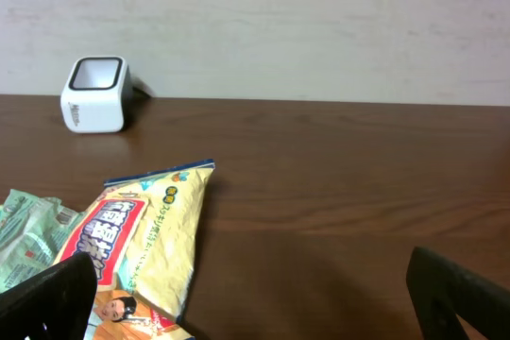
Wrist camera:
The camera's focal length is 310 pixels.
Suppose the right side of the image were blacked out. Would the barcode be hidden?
no
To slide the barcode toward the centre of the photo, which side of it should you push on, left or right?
left
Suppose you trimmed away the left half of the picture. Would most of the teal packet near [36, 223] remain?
no
